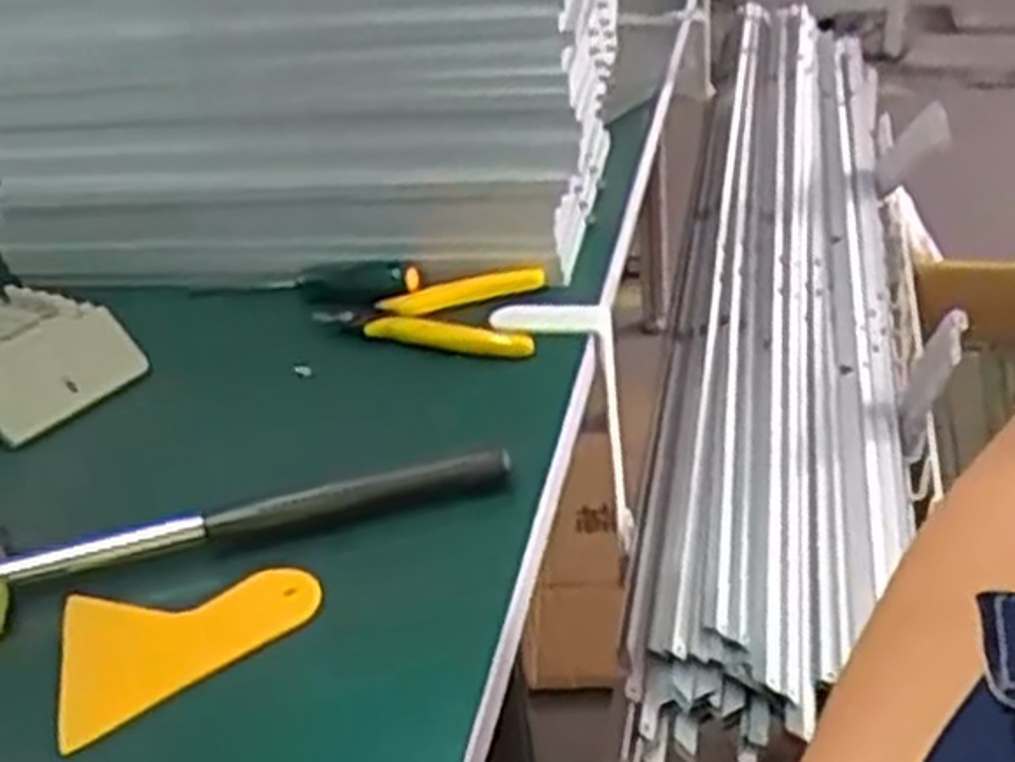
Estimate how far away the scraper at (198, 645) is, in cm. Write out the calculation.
Edges: (56, 735), (323, 586)
Physical size across the line of sight ≈ 11.9 cm
Size in pixels = √((323 − 56)² + (735 − 586)²) = 306 px
Focal length ≈ 1240 px
Depth = focal length × physical size ÷ size in pixels = 1240 × 11.9 ÷ 306 = 48.2 cm
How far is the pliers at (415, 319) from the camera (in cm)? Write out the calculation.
Edges: (313, 312), (546, 286)
Physical size across the line of sight ≈ 12.6 cm
Size in pixels = √((546 − 313)² + (312 − 286)²) = 234 px
Depth = focal length × physical size ÷ size in pixels = 1240 × 12.6 ÷ 234 = 66.8 cm
